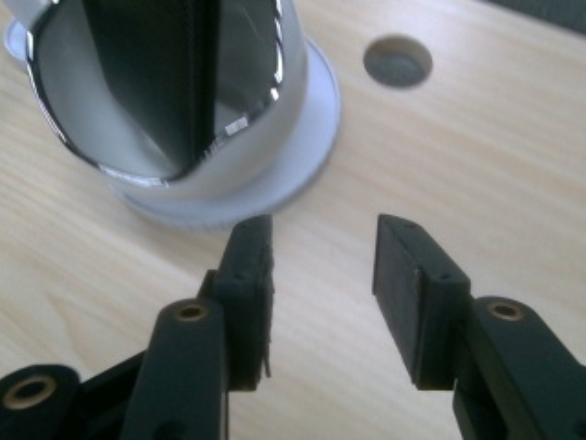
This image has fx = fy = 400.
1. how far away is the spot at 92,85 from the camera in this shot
approximately 21.4 cm
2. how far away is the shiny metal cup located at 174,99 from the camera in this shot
approximately 16.7 cm
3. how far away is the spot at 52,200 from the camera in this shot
approximately 25.2 cm
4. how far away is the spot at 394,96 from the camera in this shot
approximately 27.5 cm
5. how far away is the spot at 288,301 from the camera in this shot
approximately 22.7 cm
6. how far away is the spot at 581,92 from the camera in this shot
approximately 27.4 cm
